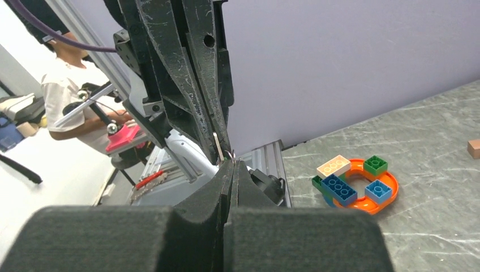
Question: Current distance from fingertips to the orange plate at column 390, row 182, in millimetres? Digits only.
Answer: 438

